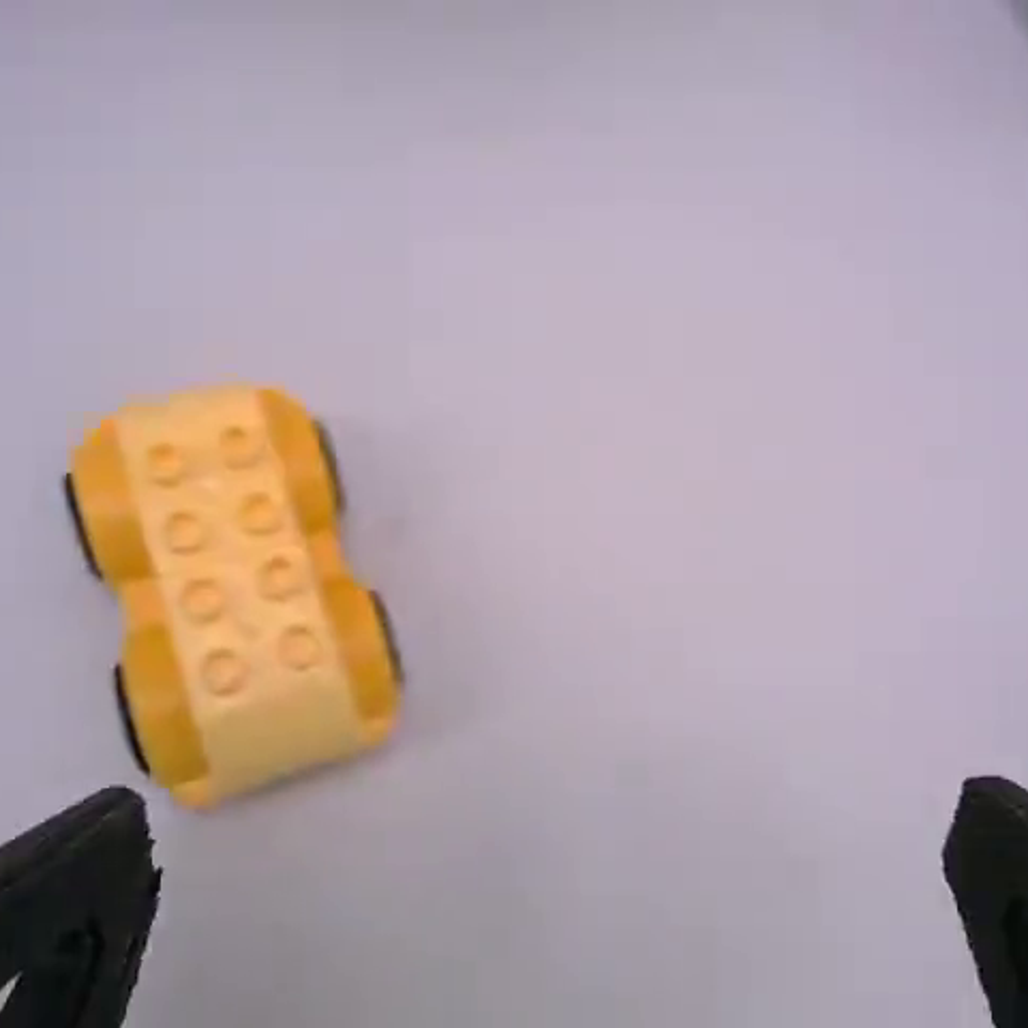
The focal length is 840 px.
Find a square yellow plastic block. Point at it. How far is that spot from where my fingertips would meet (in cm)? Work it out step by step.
Where the fingertips would meet: at (554, 831), depth ≈ 9.5 cm
Square yellow plastic block: at (258, 673), depth ≈ 17.8 cm
Forward = object depth − fingertip depth = 17.8 − 9.5 = 8.3 cm
Right of the fingertips ≈ -6.2 cm
Down from the fingertips ≈ -0.3 cm
Distance = √(forward² + right² + down²) = √(8.3² + (-6.2)² + (-0.3)²) = 10.4 cm
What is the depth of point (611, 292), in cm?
28.6
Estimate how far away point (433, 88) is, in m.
0.29
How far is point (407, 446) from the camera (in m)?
0.25
